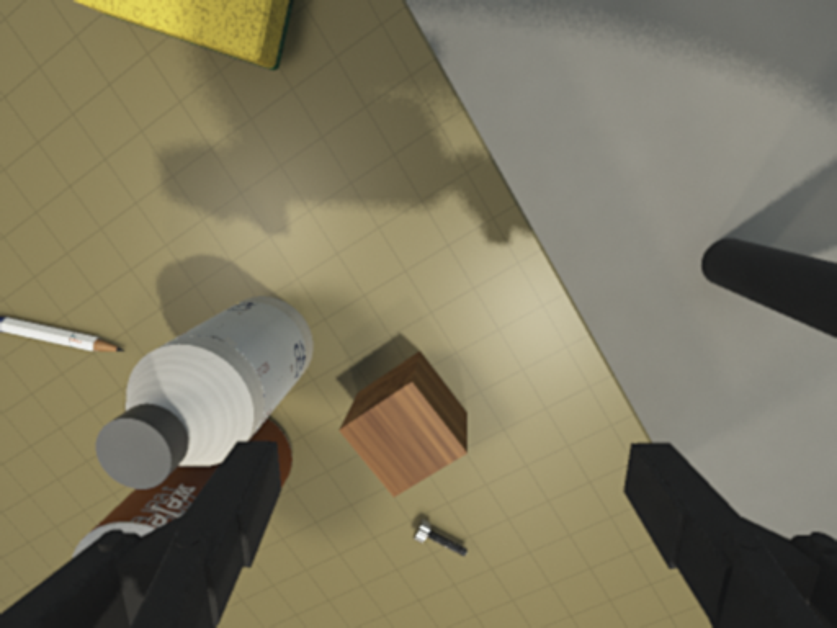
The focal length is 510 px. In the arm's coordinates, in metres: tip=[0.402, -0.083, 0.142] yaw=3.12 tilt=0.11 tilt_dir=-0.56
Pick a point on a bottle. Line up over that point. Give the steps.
Bottle: at (205, 391)
Where the gripper would land: (460, 308)
Offset right in the picture ≈ -0.106 m
Offset up in the picture ≈ -0.011 m
Picture right, in the arm's axes = (cos(yaw), sin(yaw)) = (cos(3.12), sin(3.12)) = (-1.000, 0.022)
Picture up, in the arm's axes = (-sin(yaw), cos(yaw)) = (-0.022, -1.000)
Move = offset right × picture right + offset up × picture up = -0.106 × (-1.000, 0.022) + (-0.011) × (-0.022, -1.000) = (0.106, 0.009) m
New position = tip + move = (0.402, -0.083) + (0.106, 0.009) = (0.508, -0.074) m
Length of the move = √(0.106² + 0.009²) = 0.106 m
Lined up before moving (within 0.02 m)? 0.106 ≥ 0.02, so no
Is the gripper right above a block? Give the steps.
Block: at (407, 426)
Where the gripper would land: (460, 308)
Offset right in the picture ≈ -0.026 m
Offset up in the picture ≈ -0.053 m
Picture right, in the arm's axes = (cos(yaw), sin(yaw)) = (cos(3.12), sin(3.12)) = (-1.000, 0.022)
Picture up, in the arm's axes = (-sin(yaw), cos(yaw)) = (-0.022, -1.000)
Move = offset right × picture right + offset up × picture up = -0.026 × (-1.000, 0.022) + (-0.053) × (-0.022, -1.000) = (0.027, 0.052) m
New position = tip + move = (0.402, -0.083) + (0.027, 0.052) = (0.429, -0.031) m
Length of the move = √(0.027² + 0.052²) = 0.059 m
Lined up (within 0.02 m)? 0.059 ≥ 0.02, so no
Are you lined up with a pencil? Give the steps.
Pencil: at (56, 336)
Where the gripper would land: (460, 308)
Offset right in the picture ≈ -0.256 m
Offset up in the picture ≈ -0.024 m
Picture right, in the arm's axes = (cos(yaw), sin(yaw)) = (cos(3.12), sin(3.12)) = (-1.000, 0.022)
Picture up, in the arm's axes = (-sin(yaw), cos(yaw)) = (-0.022, -1.000)
Move = offset right × picture right + offset up × picture up = -0.256 × (-1.000, 0.022) + (-0.024) × (-0.022, -1.000) = (0.257, 0.018) m
New position = tip + move = (0.402, -0.083) + (0.257, 0.018) = (0.659, -0.065) m
Length of the move = √(0.257² + 0.018²) = 0.258 m
Lined up (within 0.02 m)? 0.258 ≥ 0.02, so no
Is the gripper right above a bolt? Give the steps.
Bolt: at (432, 535)
Where the gripper would land: (460, 308)
Offset right in the picture ≈ -0.015 m
Offset up in the picture ≈ -0.153 m
Picture right, in the arm's axes = (cos(yaw), sin(yaw)) = (cos(3.12), sin(3.12)) = (-1.000, 0.022)
Picture up, in the arm's axes = (-sin(yaw), cos(yaw)) = (-0.022, -1.000)
Move = offset right × picture right + offset up × picture up = -0.015 × (-1.000, 0.022) + (-0.153) × (-0.022, -1.000) = (0.018, 0.153) m
New position = tip + move = (0.402, -0.083) + (0.018, 0.153) = (0.420, 0.070) m
Length of the move = √(0.018² + 0.153²) = 0.154 m
Lined up (within 0.02 m)? 0.154 ≥ 0.02, so no
